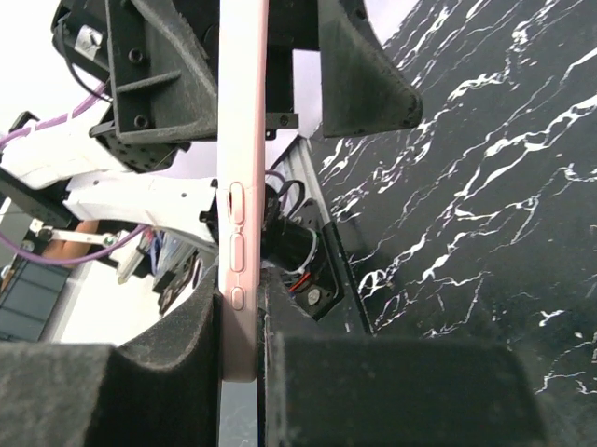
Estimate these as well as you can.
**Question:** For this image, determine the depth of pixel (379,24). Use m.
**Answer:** Roughly 0.65 meters.

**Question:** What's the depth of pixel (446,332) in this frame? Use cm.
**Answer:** 32 centimeters, roughly.

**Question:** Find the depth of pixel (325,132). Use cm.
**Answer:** The camera is 23 centimeters from pixel (325,132).

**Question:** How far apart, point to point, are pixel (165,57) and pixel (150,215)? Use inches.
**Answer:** Close to 13 inches.

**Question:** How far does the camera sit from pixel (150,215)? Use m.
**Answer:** I'd estimate 0.47 meters.

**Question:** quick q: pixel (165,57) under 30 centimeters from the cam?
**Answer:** yep

